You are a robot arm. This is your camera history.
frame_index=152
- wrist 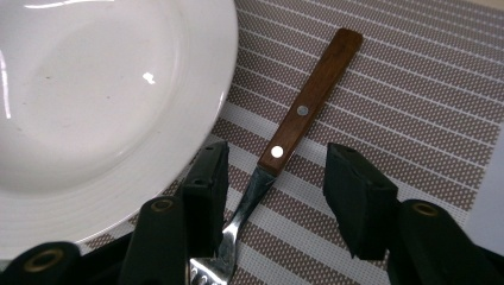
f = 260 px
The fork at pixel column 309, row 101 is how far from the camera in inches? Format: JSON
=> {"result_in": 6}
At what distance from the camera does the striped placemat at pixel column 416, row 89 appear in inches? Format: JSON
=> {"result_in": 6}
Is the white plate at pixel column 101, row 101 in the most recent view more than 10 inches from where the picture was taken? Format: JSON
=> {"result": false}
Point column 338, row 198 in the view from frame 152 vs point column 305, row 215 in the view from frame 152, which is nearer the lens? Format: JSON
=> {"result": "point column 338, row 198 in the view from frame 152"}
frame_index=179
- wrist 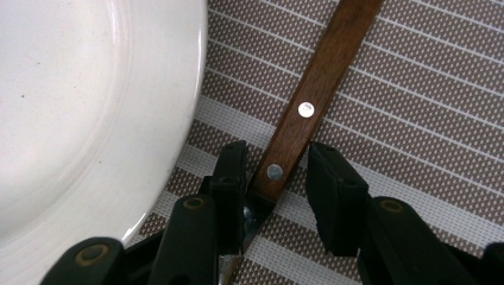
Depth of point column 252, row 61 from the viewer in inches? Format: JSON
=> {"result_in": 5}
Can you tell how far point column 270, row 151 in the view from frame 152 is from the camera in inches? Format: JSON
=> {"result_in": 6}
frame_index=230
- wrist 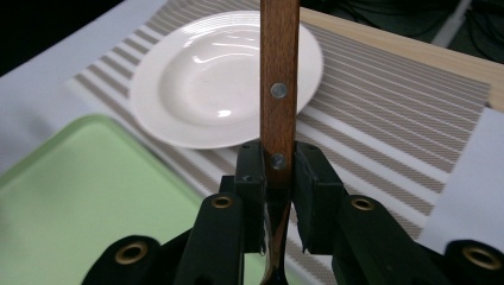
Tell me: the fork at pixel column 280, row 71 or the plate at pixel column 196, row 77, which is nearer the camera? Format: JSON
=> {"result": "fork"}
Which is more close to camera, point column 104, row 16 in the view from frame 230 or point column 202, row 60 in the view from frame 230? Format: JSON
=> {"result": "point column 202, row 60 in the view from frame 230"}
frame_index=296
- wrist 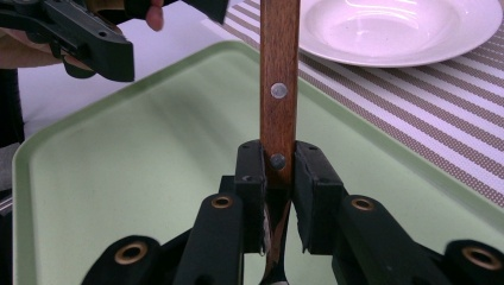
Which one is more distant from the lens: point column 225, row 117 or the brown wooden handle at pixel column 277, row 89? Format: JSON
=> {"result": "point column 225, row 117"}
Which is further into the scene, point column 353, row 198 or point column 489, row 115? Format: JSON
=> {"result": "point column 489, row 115"}
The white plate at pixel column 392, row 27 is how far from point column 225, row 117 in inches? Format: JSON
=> {"result_in": 9}
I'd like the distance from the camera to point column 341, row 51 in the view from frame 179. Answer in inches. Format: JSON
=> {"result_in": 4}
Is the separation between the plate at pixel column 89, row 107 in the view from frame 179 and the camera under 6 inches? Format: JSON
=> {"result": true}
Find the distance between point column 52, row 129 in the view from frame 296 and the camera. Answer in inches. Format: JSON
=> {"result_in": 11}
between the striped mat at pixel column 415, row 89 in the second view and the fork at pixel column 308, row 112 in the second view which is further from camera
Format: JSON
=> {"result": "striped mat"}
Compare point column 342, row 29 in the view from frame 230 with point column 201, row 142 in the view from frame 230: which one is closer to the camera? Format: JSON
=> {"result": "point column 201, row 142 in the view from frame 230"}
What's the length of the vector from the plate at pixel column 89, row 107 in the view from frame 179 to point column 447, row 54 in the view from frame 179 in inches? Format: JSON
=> {"result_in": 6}
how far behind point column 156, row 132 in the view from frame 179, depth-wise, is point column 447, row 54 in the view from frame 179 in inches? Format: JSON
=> {"result_in": 1}
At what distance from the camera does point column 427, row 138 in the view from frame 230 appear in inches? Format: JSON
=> {"result_in": 9}
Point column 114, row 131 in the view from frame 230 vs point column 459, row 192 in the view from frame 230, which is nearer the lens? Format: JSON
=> {"result": "point column 459, row 192 in the view from frame 230"}
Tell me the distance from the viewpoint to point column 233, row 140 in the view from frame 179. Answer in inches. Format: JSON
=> {"result_in": 5}
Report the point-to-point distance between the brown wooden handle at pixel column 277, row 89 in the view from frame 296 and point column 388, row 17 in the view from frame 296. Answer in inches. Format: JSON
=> {"result_in": 12}
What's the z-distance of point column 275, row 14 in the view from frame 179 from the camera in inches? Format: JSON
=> {"result_in": 5}
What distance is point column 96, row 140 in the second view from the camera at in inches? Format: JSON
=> {"result_in": 4}
